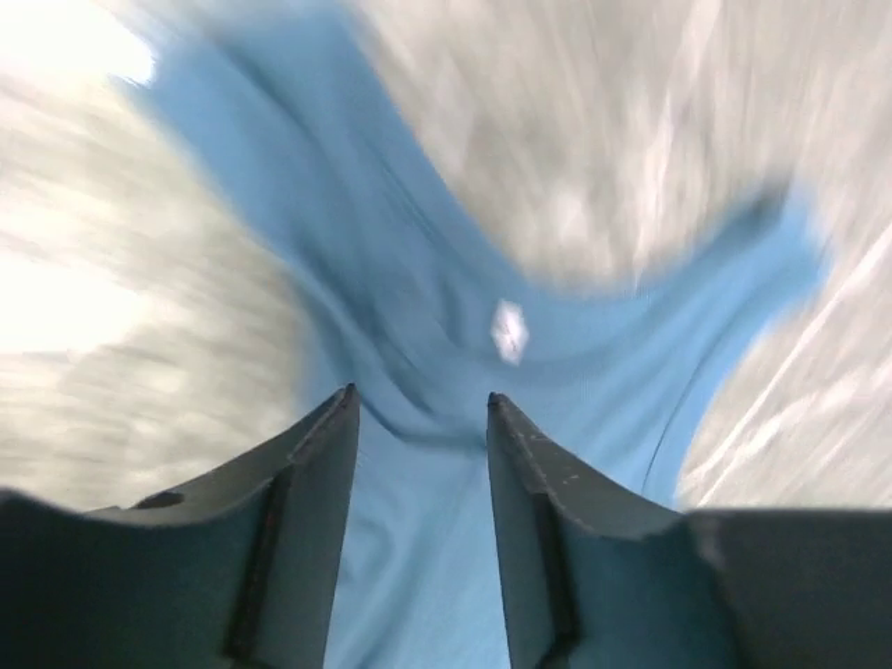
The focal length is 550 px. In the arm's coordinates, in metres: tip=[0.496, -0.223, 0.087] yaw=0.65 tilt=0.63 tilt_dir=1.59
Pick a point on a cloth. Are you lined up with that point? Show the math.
Cloth: pixel (425, 317)
Where the gripper would land if it went straight down: (359, 322)
Offset right in the image ≈ 0.026 m
Offset up in the image ≈ -0.001 m
Image right, in the arm's axes = (cos(yaw), sin(yaw)) = (cos(0.65), sin(0.65)) = (0.796, 0.605)
Image up, in the arm's axes = (-sin(yaw), cos(yaw)) = (-0.605, 0.796)
Move = offset right * image right + offset up * image up = 0.026 * (0.796, 0.605) + (-0.001) * (-0.605, 0.796) = (0.021, 0.015) m
New position = tip + move = (0.496, -0.223) + (0.021, 0.015) = (0.517, -0.208) m
Distance to move = sqrt(0.021^2 + 0.015^2) = 0.026 m
Lined up (within 0.02 m)? 0.026 >= 0.02, so no
